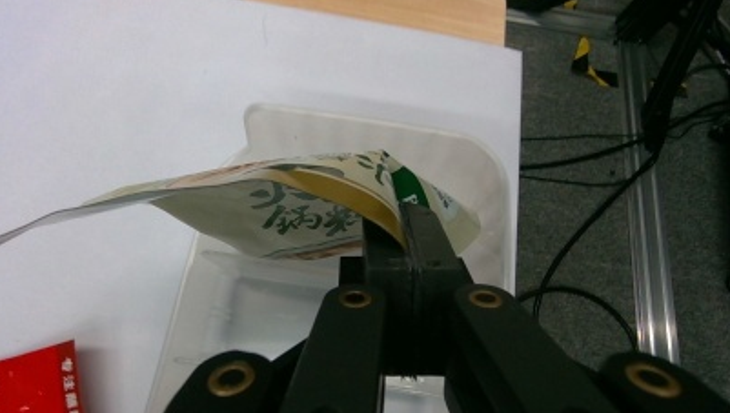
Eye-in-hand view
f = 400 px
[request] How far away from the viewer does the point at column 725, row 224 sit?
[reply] about 97.7cm
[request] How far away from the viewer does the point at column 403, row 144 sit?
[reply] about 19.6cm
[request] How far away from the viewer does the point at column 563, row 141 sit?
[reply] about 101.5cm
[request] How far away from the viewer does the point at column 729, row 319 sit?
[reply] about 90.3cm
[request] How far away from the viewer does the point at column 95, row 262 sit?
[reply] about 24.1cm
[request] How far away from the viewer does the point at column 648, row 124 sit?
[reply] about 100.8cm
